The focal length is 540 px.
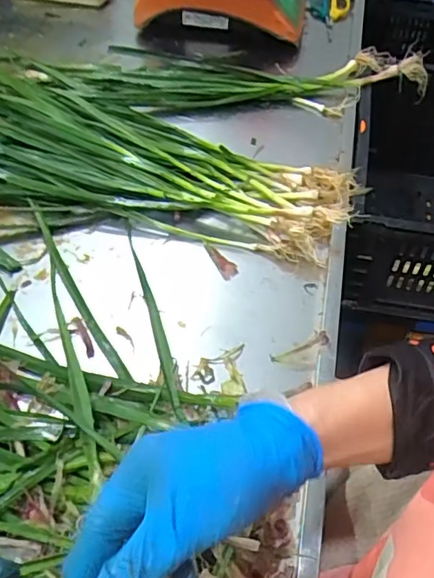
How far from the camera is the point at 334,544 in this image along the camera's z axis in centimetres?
53.0

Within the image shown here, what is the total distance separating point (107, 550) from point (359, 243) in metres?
0.542

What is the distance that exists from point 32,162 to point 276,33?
46.5 centimetres

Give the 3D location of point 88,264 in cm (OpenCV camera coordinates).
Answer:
(-15.4, -2.8, 67.7)

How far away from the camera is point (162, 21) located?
3.039 feet

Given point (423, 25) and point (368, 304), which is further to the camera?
point (423, 25)

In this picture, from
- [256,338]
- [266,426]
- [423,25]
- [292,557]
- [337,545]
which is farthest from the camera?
[423,25]

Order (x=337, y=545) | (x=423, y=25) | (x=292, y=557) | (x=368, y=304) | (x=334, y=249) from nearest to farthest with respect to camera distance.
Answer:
(x=292, y=557) → (x=337, y=545) → (x=334, y=249) → (x=368, y=304) → (x=423, y=25)

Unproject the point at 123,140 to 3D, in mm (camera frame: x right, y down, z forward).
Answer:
(-121, -194, 739)

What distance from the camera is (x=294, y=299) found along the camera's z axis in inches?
25.25

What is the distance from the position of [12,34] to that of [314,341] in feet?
2.463

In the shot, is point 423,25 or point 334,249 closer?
point 334,249

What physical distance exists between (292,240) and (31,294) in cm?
31.5

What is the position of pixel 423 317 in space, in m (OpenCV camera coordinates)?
(0.323, 0.045, 0.808)

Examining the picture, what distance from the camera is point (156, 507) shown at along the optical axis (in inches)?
10.19

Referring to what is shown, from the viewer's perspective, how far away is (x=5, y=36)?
0.957 m

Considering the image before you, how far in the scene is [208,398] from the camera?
1.775 ft

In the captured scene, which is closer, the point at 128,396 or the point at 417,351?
the point at 417,351

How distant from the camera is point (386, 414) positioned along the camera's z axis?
29.7 cm

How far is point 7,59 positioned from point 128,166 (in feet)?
1.055

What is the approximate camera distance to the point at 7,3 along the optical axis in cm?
102.4

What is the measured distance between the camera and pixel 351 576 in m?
0.503

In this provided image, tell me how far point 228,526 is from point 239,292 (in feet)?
1.336
